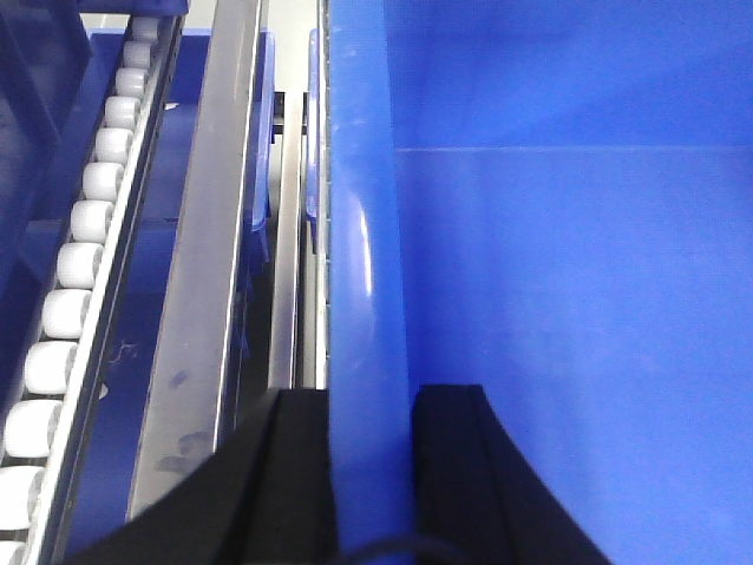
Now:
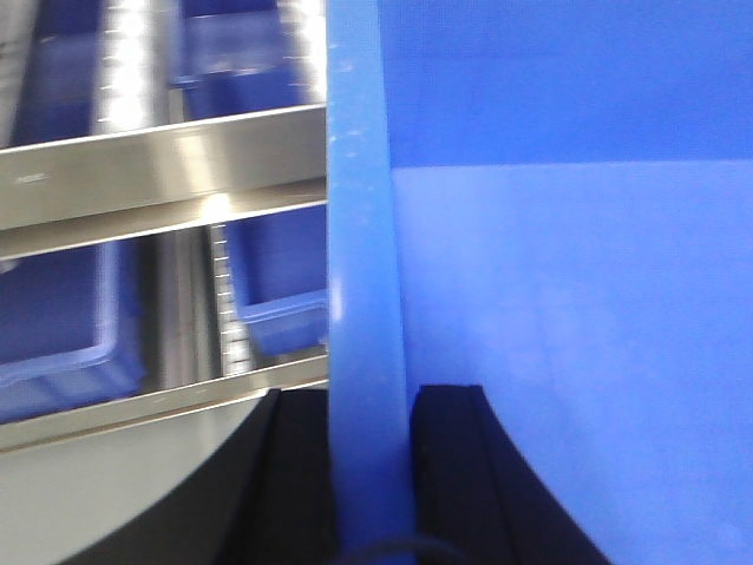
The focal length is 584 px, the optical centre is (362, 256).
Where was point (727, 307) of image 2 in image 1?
[724, 308]
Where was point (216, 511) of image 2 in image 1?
on the gripper
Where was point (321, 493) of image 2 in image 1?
on the gripper
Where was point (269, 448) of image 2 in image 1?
on the gripper
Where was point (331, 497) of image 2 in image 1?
on the gripper
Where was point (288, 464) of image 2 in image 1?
on the gripper
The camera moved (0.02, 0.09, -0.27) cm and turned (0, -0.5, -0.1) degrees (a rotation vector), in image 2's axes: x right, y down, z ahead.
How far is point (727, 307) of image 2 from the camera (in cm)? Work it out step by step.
Match in image 1: (724, 308)
Lens distortion: small
With the camera's turn undone = (724, 308) rotated by (0, 0.5, 0.1) degrees = (731, 309)
Shift in x = 731 - 727 = 4 px, too small to triangulate
Depth: about 30.7 cm
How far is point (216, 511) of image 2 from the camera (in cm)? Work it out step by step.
Match in image 1: it moves with the camera, so can't triangulate
Depth: about 7.4 cm
